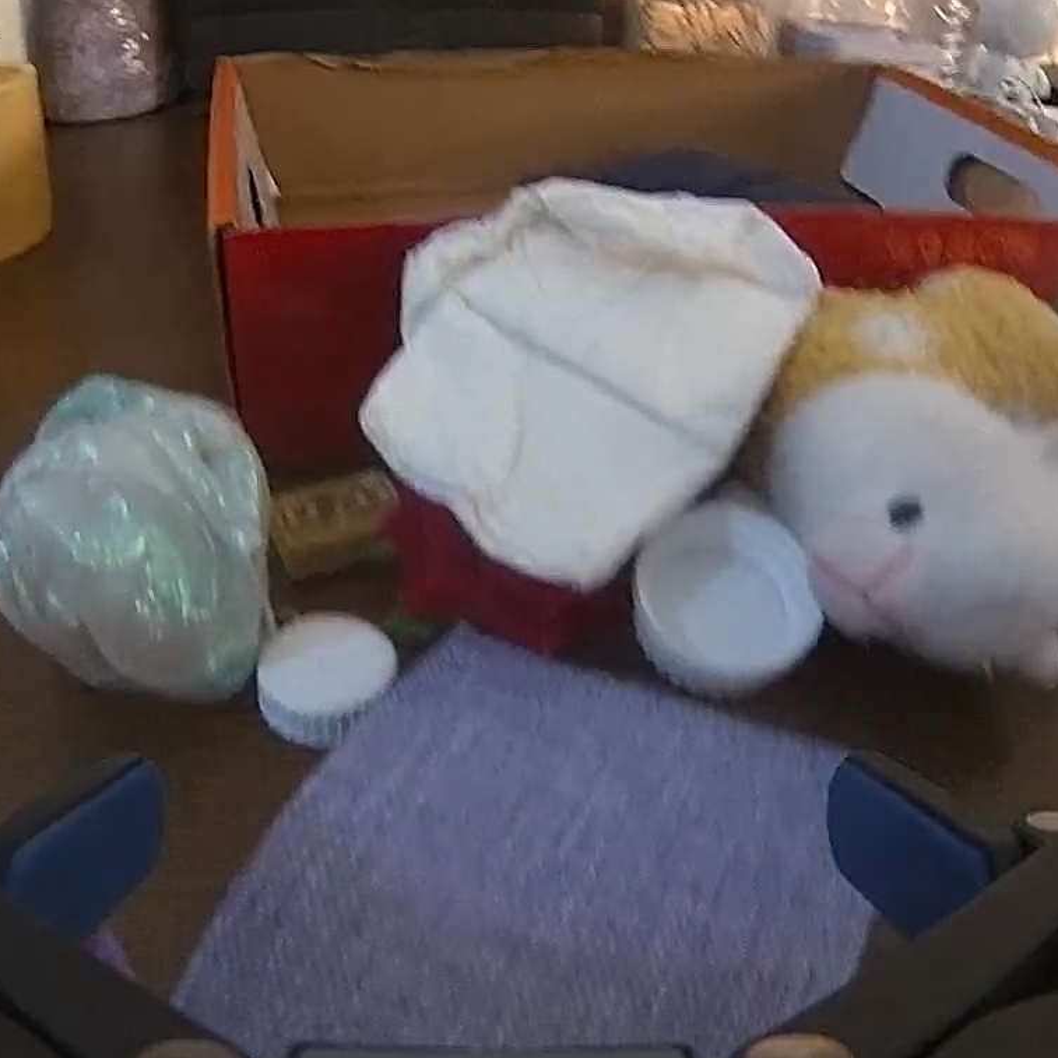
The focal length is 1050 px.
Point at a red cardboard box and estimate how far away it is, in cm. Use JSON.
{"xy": [315, 330], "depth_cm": 25.5}
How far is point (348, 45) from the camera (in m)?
0.600
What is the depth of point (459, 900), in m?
0.157
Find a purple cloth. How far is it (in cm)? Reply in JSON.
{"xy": [545, 830], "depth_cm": 17.0}
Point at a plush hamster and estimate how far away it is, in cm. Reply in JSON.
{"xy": [924, 482], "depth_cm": 19.2}
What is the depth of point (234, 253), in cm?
23.8
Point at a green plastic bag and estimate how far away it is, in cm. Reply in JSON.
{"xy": [126, 535], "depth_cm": 18.6}
